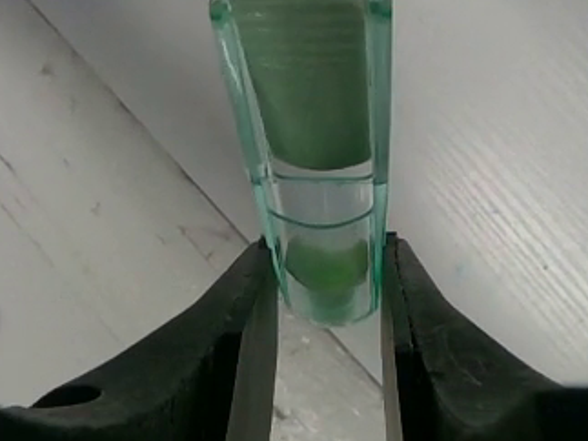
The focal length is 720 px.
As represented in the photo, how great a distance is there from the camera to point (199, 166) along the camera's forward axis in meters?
0.33

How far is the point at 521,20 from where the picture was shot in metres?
0.25

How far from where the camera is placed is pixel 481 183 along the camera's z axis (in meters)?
0.27

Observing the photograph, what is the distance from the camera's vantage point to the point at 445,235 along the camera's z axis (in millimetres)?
287

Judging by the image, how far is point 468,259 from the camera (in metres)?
0.29

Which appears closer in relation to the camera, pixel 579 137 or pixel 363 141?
pixel 363 141

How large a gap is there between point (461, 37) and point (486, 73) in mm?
16

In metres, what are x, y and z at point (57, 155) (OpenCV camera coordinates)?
(-0.114, -0.032, 0.358)

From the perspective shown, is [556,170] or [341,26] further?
[556,170]

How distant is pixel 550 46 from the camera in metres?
0.24

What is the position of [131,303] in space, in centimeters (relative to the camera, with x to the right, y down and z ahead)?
(-8.0, 4.0, 36.9)

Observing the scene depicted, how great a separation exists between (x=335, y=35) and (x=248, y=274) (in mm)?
43

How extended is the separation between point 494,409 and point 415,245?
0.756 feet

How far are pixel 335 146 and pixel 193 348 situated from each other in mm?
46

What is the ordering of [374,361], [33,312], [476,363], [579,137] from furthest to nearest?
[33,312] > [374,361] > [579,137] > [476,363]

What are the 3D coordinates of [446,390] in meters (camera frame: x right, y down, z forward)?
(0.016, 0.017, 0.074)

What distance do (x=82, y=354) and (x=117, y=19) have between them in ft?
0.59

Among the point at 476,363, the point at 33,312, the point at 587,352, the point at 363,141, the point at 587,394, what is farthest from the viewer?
the point at 33,312

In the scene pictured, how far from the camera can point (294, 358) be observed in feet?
1.11

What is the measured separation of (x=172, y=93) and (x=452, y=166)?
12.7 cm

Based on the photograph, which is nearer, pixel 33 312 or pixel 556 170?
pixel 556 170

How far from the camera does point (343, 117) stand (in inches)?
4.58

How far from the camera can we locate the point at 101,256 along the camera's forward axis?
1.207 feet
